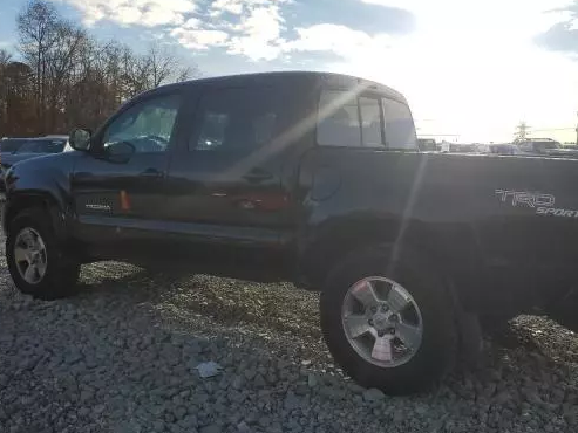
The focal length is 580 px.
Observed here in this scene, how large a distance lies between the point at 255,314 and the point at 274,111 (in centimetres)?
186

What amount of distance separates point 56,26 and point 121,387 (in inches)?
2703

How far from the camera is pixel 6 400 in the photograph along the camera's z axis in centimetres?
352

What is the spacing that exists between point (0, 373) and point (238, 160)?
212cm

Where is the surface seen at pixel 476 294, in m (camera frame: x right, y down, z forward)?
(1.08, 0.45, 3.30)

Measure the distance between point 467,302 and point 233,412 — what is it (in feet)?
4.89

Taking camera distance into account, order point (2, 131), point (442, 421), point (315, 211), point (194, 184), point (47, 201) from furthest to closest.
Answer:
point (2, 131)
point (47, 201)
point (194, 184)
point (315, 211)
point (442, 421)

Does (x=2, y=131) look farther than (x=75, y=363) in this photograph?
Yes

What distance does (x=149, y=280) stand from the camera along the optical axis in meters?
6.30

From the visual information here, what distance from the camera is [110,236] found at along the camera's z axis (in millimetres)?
5085

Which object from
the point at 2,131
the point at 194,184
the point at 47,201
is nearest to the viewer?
the point at 194,184

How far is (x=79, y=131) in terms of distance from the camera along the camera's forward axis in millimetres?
5221

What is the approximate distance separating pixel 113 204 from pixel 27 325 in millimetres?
1201

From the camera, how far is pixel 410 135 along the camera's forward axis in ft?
17.1

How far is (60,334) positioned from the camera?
4.64m

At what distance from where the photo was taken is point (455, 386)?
3.59 metres

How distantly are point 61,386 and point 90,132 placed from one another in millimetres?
2650

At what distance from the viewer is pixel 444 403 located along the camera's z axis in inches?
134

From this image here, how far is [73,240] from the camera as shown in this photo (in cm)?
536

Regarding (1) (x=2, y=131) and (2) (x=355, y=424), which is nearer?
(2) (x=355, y=424)

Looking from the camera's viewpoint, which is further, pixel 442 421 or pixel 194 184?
pixel 194 184

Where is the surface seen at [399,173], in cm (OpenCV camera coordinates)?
(66, -26, 348)

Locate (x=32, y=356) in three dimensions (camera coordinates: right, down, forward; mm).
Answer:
(-1802, 987, 4182)
